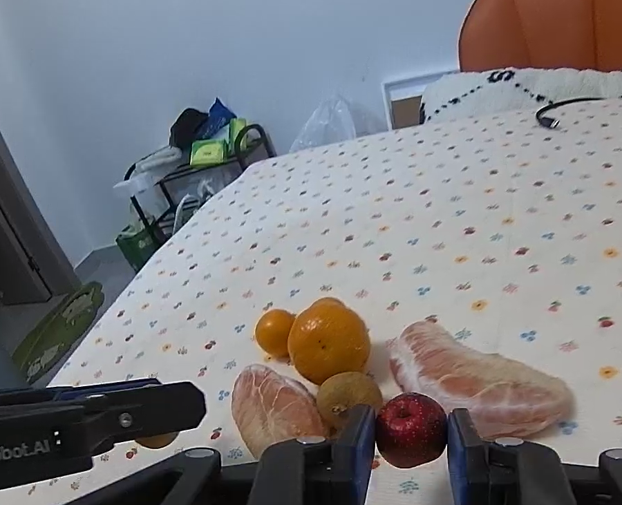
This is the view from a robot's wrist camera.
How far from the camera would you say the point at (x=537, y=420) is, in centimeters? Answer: About 17.3 cm.
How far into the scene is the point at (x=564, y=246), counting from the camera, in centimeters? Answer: About 27.1 cm.
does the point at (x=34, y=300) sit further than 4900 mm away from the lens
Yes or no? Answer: No.
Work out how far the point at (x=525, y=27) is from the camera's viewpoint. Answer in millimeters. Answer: About 830 mm.
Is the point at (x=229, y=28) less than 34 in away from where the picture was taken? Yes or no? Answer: No.
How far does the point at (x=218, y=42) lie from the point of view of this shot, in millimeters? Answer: About 1873 mm.
